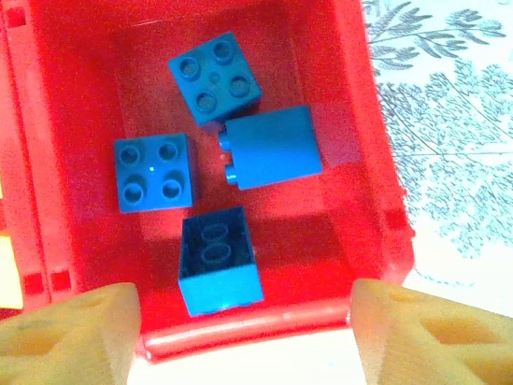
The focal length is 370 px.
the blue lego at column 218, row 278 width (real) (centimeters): 3
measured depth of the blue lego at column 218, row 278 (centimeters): 15
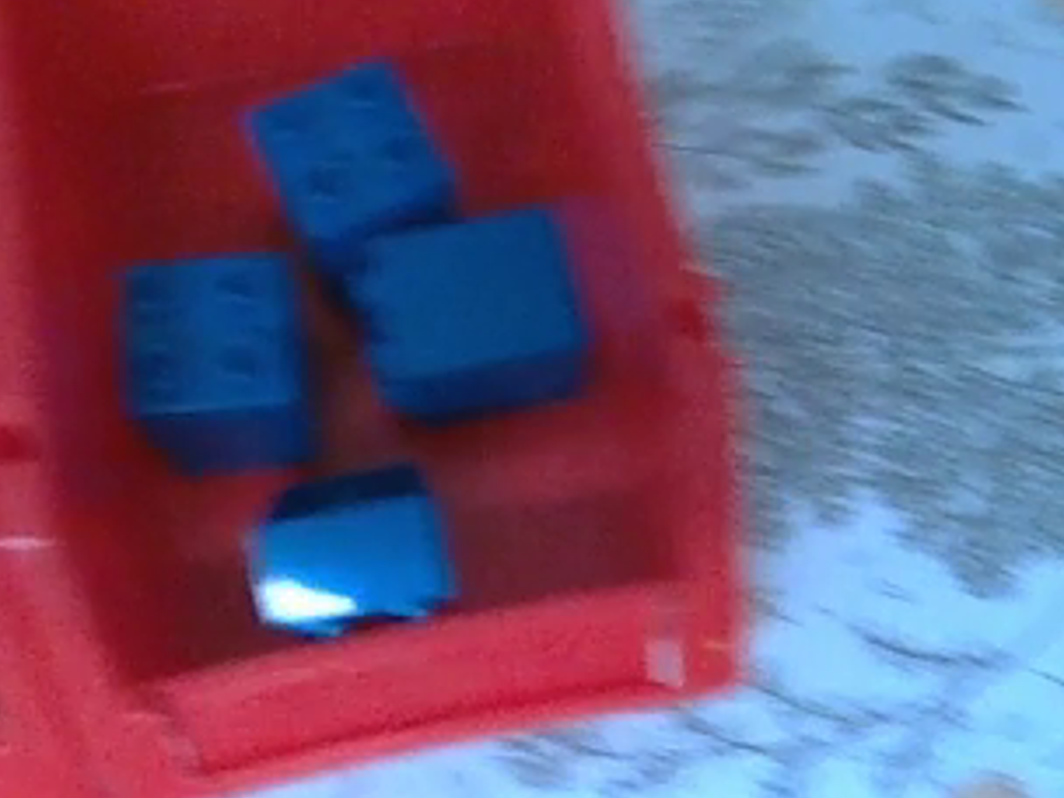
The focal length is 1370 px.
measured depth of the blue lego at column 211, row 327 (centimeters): 27
